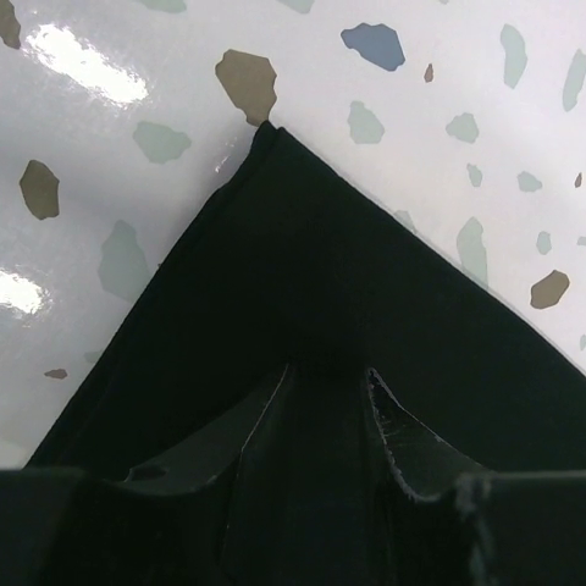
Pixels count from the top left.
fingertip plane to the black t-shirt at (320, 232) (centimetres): 2.8
